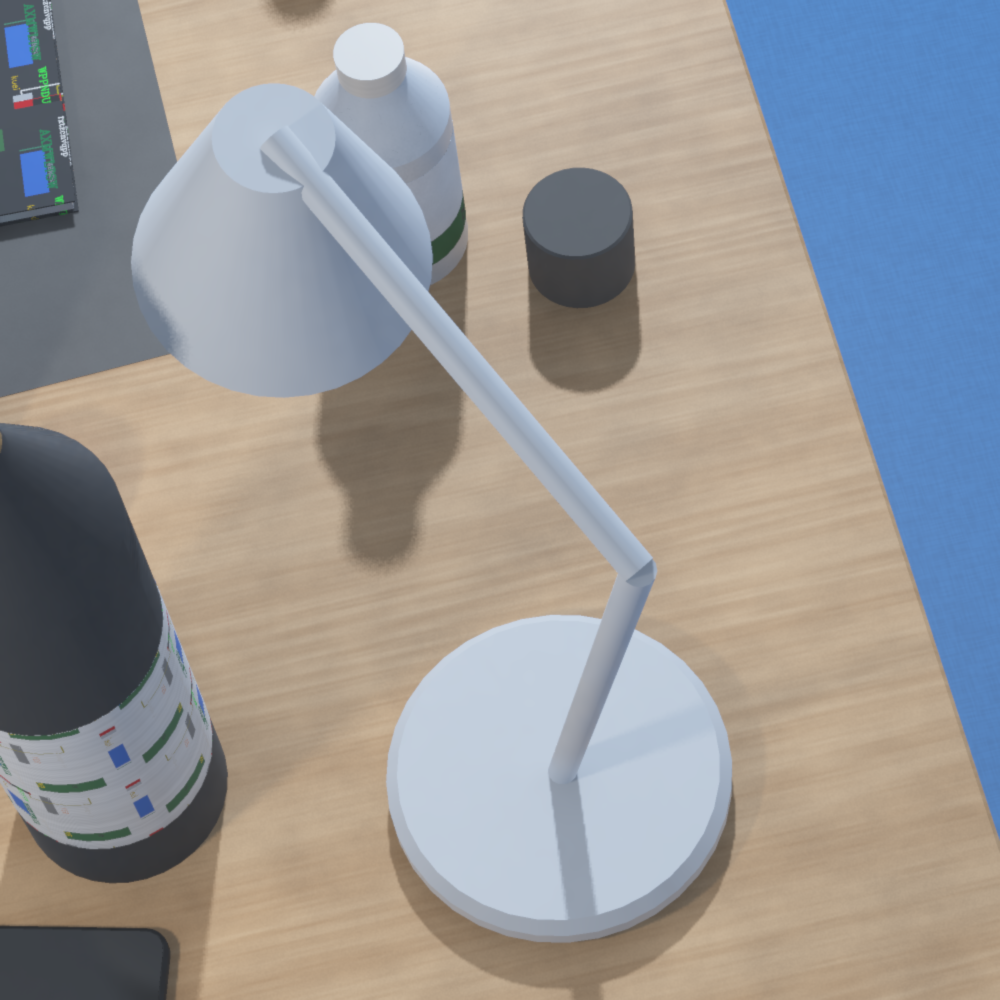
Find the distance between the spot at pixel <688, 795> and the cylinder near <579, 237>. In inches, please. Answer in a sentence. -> A string stretched from the spot at pixel <688, 795> to the cylinder near <579, 237> would measure 10.3 in.
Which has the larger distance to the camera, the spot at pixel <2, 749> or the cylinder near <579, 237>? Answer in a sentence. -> Of the spot at pixel <2, 749> and the cylinder near <579, 237>, the one with the larger depth is the cylinder near <579, 237>.
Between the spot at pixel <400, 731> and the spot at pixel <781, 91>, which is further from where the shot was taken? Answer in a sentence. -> When the spot at pixel <781, 91> and the spot at pixel <400, 731> are compared by camera distance, the farther is the spot at pixel <781, 91>.
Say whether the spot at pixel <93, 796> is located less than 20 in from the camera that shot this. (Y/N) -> N.
